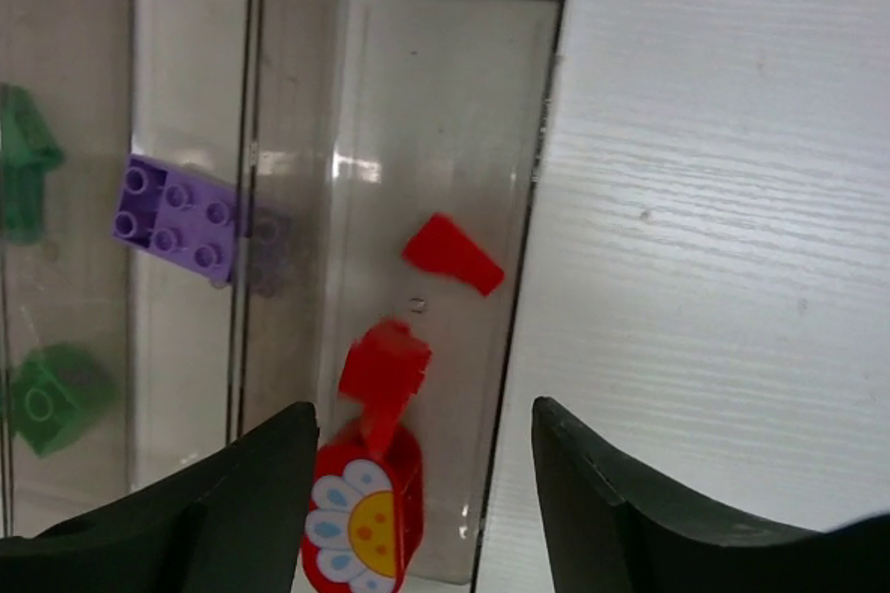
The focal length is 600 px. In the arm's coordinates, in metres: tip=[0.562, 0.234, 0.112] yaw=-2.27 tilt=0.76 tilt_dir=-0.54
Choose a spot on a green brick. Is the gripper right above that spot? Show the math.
Green brick: at (62, 391)
Going straight down, the gripper lands at: (462, 363)
Gap right in the picture ≈ -0.155 m
Gap up in the picture ≈ -0.010 m
Picture right, in the arm's axes = (cos(yaw), sin(yaw)) = (cos(-2.27), sin(-2.27)) = (-0.644, -0.765)
Picture up, in the arm's axes = (-sin(yaw), cos(yaw)) = (0.765, -0.644)
Move = gap right · picture right + gap up · picture up = -0.155 · (-0.644, -0.765) + (-0.010) · (0.765, -0.644) = (0.092, 0.125) m
Target = tip + move = (0.562, 0.234) + (0.092, 0.125) = (0.654, 0.359) m
Distance to move = √(0.092² + 0.125²) = 0.155 m
Lined up (within 0.02 m)? 0.155 ≥ 0.02, so no
